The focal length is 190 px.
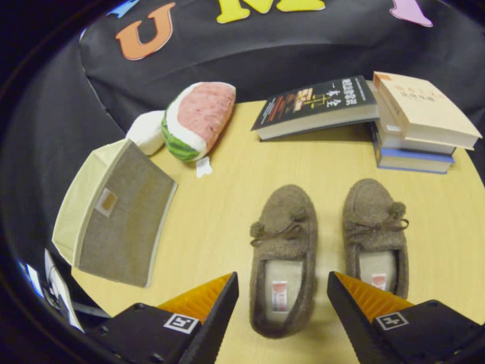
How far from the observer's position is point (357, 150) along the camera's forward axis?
1.089 feet

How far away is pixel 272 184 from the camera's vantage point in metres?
0.35

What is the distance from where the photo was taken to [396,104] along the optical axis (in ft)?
0.74

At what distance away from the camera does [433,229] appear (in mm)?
180

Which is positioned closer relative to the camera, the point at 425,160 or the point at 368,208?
the point at 368,208

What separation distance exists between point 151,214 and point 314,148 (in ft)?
1.23

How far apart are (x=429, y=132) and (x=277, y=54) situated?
54.7cm

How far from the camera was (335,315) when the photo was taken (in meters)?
0.16

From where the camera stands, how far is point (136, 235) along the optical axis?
0.31m

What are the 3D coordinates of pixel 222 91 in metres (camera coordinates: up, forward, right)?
(0.294, 0.490, -0.072)

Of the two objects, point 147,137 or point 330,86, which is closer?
point 330,86

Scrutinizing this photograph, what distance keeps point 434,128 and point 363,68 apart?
44.1cm

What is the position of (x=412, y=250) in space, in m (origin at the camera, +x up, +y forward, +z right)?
(-0.117, 0.179, 0.241)

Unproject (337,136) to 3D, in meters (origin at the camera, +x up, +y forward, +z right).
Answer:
(0.116, 0.371, 0.201)

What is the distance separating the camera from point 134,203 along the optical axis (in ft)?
1.04

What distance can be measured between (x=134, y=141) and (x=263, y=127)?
0.39 metres

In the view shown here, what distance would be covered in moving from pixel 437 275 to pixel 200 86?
70.3 cm

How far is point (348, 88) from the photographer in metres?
0.31

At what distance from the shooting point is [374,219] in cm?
19.0

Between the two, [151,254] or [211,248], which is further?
[151,254]

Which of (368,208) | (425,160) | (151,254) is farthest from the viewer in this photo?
(151,254)

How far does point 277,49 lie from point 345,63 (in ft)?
0.75

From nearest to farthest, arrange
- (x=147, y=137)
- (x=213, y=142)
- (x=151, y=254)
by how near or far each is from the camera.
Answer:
(x=151, y=254) → (x=213, y=142) → (x=147, y=137)
